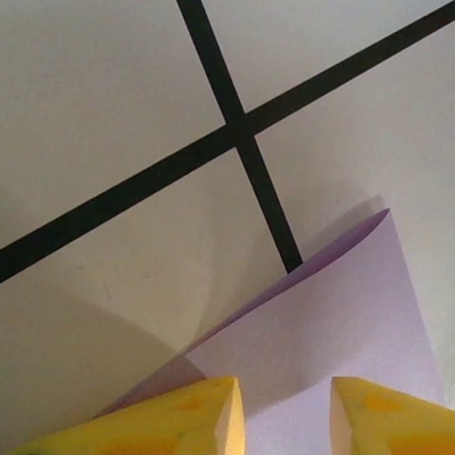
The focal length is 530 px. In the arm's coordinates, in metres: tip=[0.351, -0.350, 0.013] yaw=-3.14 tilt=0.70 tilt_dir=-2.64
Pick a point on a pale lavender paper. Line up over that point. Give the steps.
Pale lavender paper: pixel (341, 316)
Going straight down, the gripper lands at: (265, 391)
Error right in the image ~ 0.019 m
Error up in the image ~ 0.011 m
Image right, in the arm's axes = (cos(yaw), sin(yaw)) = (cos(-3.14), sin(-3.14)) = (-1.000, -0.002)
Image up, in the arm's axes = (-sin(yaw), cos(yaw)) = (0.002, -1.000)
Move = error right * image right + error up * image up = 0.019 * (-1.000, -0.002) + 0.011 * (0.002, -1.000) = (-0.019, -0.011) m
Target = tip + move = (0.351, -0.350) + (-0.019, -0.011) = (0.332, -0.361) m
Distance to move = sqrt((-0.019)**2 + (-0.011)**2) = 0.022 m
Lined up before the move (within 0.02 m)? 0.022 >= 0.02, so no
